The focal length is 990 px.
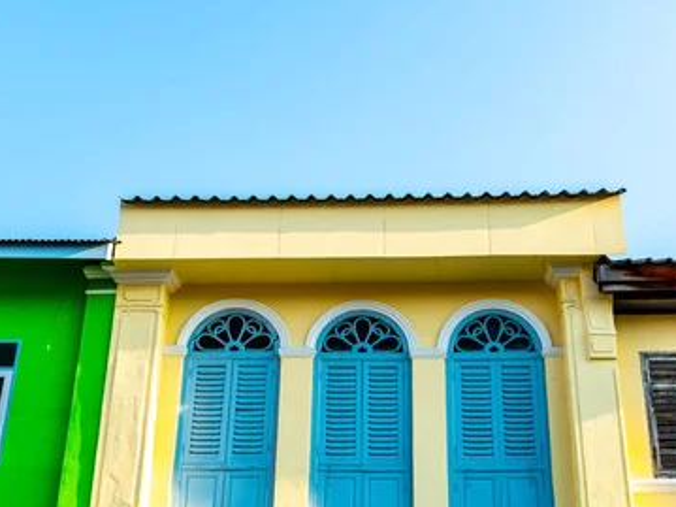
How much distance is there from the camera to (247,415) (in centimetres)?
935

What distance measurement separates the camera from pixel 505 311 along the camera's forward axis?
9664 mm

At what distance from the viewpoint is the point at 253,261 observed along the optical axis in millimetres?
9454

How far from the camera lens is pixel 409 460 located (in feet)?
29.8

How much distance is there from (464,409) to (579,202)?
228 centimetres

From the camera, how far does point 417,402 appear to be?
925 cm

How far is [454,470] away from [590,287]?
2.17 m

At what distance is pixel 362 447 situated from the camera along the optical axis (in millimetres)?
9169

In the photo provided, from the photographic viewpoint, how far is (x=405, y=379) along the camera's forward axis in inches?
371

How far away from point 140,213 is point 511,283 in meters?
3.73

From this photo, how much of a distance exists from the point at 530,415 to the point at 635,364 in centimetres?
115

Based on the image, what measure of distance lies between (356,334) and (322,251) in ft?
3.03

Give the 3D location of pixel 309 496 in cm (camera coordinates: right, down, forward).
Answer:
(-25, 219, 893)

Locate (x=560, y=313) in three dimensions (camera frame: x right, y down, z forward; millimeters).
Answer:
(2136, 580, 9456)

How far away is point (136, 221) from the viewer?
9.73 meters

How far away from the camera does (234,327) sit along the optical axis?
32.3ft

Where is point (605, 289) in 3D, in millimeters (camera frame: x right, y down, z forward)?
(2511, 336, 9227)

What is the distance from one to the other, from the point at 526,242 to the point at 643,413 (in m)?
1.92
